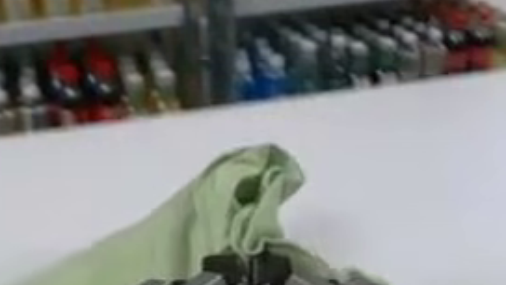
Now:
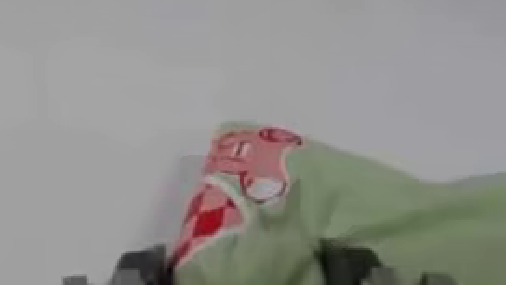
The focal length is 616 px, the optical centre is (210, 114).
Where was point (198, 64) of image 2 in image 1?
out of view
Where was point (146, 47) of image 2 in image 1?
out of view
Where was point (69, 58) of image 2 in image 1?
out of view
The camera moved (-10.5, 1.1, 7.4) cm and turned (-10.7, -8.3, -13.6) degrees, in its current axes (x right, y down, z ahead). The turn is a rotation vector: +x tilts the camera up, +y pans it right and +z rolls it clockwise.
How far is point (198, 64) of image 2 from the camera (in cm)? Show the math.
Same point in image 1: out of view, so can't triangulate
Depth ≈ 37.0 cm
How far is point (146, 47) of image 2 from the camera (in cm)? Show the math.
Same point in image 1: out of view, so can't triangulate
Depth ≈ 37.7 cm
